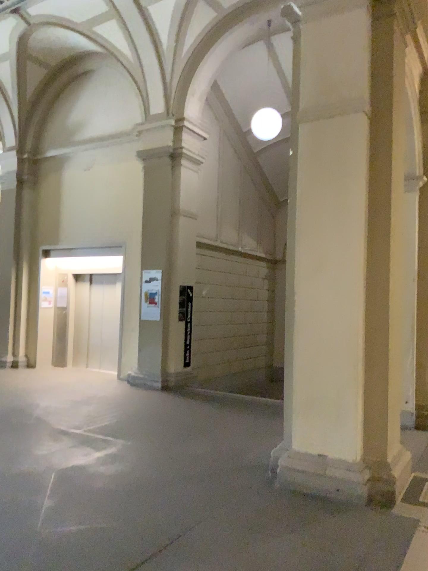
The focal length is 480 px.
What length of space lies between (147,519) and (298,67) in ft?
13.0

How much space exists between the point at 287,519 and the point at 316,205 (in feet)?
8.08

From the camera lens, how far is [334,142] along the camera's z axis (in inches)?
157

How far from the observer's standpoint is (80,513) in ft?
10.9

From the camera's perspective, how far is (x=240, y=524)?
3248 mm

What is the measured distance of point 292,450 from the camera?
406 centimetres

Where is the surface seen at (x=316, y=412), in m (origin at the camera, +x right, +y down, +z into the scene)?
(0.85, 1.07, 3.96)

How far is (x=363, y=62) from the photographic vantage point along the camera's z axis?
3955mm

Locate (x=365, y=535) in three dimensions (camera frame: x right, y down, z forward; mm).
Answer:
(996, 1661, 3139)

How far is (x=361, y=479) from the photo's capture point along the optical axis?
3760 millimetres

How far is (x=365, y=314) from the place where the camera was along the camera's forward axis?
390 cm

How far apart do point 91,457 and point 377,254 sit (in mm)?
3179

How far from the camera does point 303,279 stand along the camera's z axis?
4.09 meters

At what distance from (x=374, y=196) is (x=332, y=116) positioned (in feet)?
2.53

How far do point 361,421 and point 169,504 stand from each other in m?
1.65

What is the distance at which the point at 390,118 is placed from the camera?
4172 mm

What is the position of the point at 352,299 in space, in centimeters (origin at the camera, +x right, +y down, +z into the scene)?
(111, 12, 385)
